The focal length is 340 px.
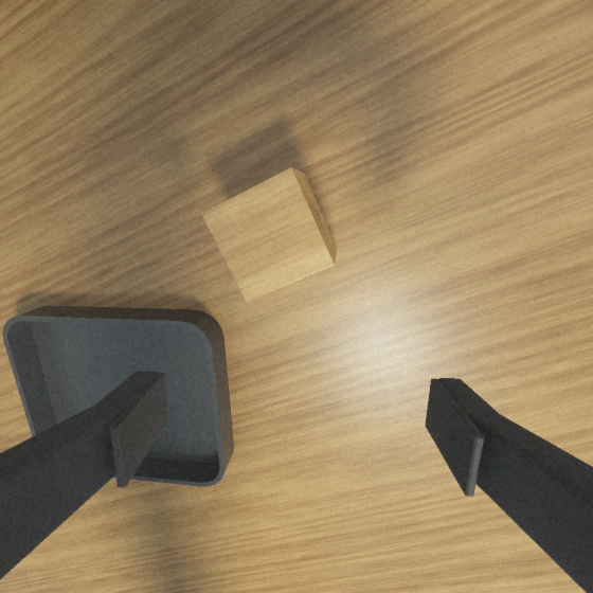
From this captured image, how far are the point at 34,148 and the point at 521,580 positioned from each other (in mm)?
532

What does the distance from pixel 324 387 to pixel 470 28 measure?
248 millimetres

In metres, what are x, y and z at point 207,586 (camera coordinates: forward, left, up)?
(0.359, 0.095, -0.309)

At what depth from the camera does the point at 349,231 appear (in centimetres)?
23.1

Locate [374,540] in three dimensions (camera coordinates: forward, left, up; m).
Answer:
(0.308, -0.071, -0.223)

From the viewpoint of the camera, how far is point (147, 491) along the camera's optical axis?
13.02 inches

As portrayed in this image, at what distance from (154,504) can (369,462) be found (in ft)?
0.720

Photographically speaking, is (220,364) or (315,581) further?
(315,581)

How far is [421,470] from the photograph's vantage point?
27.9cm

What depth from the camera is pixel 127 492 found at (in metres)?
0.335

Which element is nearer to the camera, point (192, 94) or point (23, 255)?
point (192, 94)

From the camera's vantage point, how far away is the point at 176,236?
24.9cm

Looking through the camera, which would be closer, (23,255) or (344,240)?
(344,240)

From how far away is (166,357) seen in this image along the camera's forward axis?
0.278 meters

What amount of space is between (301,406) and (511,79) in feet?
0.851

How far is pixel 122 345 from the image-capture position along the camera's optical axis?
0.921 feet

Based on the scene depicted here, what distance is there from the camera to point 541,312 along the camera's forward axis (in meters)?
0.229
